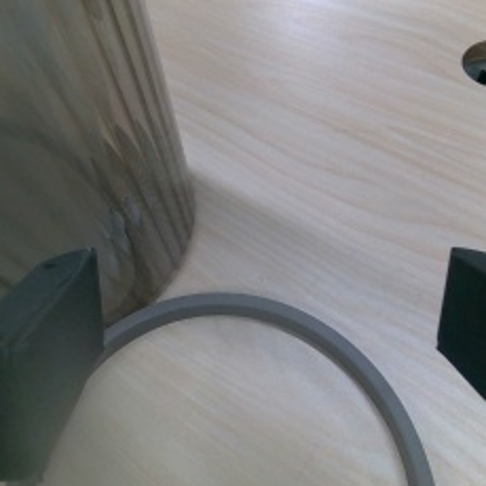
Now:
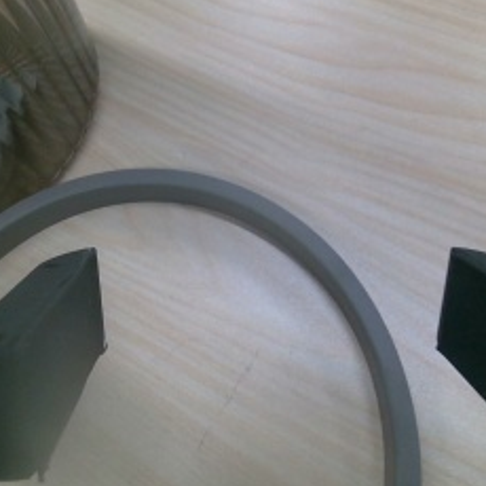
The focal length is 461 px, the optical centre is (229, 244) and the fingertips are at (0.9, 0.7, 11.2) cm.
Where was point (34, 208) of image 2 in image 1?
[146, 312]
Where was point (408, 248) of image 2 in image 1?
[434, 370]
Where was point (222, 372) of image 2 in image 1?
[292, 458]
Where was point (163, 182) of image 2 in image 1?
[246, 302]
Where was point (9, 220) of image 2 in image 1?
[131, 324]
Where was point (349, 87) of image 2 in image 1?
[390, 235]
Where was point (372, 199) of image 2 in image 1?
[407, 329]
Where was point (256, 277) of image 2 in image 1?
[317, 384]
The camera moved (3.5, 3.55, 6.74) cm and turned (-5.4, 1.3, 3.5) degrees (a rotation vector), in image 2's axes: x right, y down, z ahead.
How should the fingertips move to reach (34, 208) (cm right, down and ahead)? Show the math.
Same point in image 1: (146, 312)
Lens distortion: small
With the camera's turn undone = (146, 312) rotated by (5.4, -1.3, -3.5) degrees = (139, 274)
Disparity in x = 139 - 34 = 105 px
Pixels from centre = 139 - 229 = -90 px
Depth = (focal length · move right - pixels from centre · move ahead) / disparity = (461 · 3.5 - (-90) · 6.74) / 105 = (1613.5 - (-606.6)) / 105 = 2220.1 / 105 = 21.1 cm
Right of the camera = (x - centre x) · depth / focal length = (34 - 229) · 21.1 / 461 = -8.9 cm
Down from the camera = (y - centre y) · depth / focal length = (208 - 244) · 21.1 / 461 = -1.6 cm
Offset = (right, down, depth) - fingertips = (-8.9, -1.6, 21.1) - (0.9, 0.7, 11.2) = (-9.8, -2.3, 9.9) cm
If I closed now, would that point be between the fingertips? no
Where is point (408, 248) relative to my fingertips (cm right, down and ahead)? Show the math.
Same point in image 1: (434, 370)
Lens distortion: small
With the camera's turn undone = (434, 370) rotated by (5.4, -1.3, -3.5) degrees = (424, 311)
Disparity in y = 311 - 248 = 63 px
Pixels from centre = 311 - 244 = 67 px
Depth = (focal length · move down - pixels from centre · move ahead) / disparity = (461 · 3.55 - 67 · 6.74) / 63 = (1636.55 - 451.58) / 63 = 1184.97 / 63 = 18.8 cm
Right of the camera = (x - centre x) · depth / focal length = (408 - 229) · 18.8 / 461 = 7.3 cm
Down from the camera = (y - centre y) · depth / focal length = (248 - 244) · 18.8 / 461 = 0.2 cm
Offset = (right, down, depth) - fingertips = (7.3, 0.2, 18.8) - (0.9, 0.7, 11.2) = (6.4, -0.5, 7.6) cm
If I closed now, would that point be between the fingertips? no
